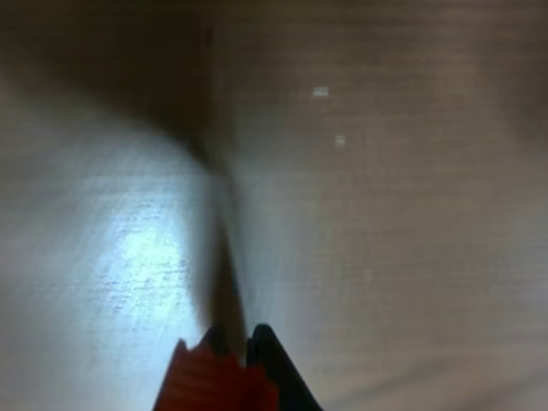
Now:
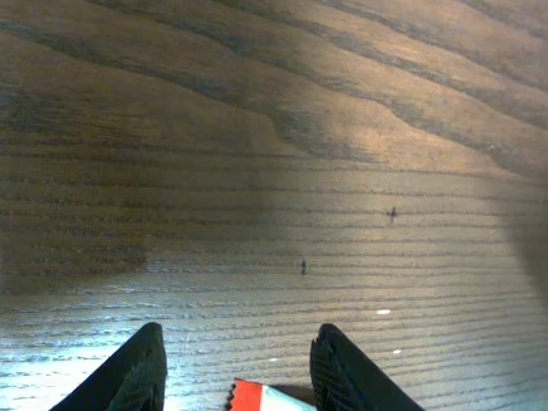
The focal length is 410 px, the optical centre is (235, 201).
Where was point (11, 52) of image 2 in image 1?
out of view
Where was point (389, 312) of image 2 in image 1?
[331, 94]
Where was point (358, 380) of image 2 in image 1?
on the gripper
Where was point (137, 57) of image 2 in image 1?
out of view
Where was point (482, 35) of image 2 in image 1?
out of view
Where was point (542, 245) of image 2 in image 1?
out of view
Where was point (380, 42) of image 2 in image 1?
out of view
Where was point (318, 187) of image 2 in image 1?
out of view
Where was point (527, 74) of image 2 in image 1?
out of view
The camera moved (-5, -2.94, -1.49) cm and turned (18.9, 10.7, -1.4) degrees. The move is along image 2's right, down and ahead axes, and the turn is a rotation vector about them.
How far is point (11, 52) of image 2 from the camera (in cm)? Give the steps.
Same point in image 1: out of view, so can't triangulate
Estimated depth ≈ 9.8 cm
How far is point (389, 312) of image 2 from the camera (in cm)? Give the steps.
Same point in image 1: (331, 94)
Lens distortion: small
Corrected for the turn = (331, 94) rotated by (-18.9, -10.7, 1.4) degrees = (251, 234)
Parallax in x = 251 - 389 = -138 px
Pixels from centre = 251 - 235 = 16 px
Depth = (focal length × move right - pixels from centre × move ahead) / parallax = (410 × (-5) - 16 × (-1.49)) / (-138) = (-2050 - (-23.84)) / (-138) = -2026.16 / (-138) = 14.7 cm
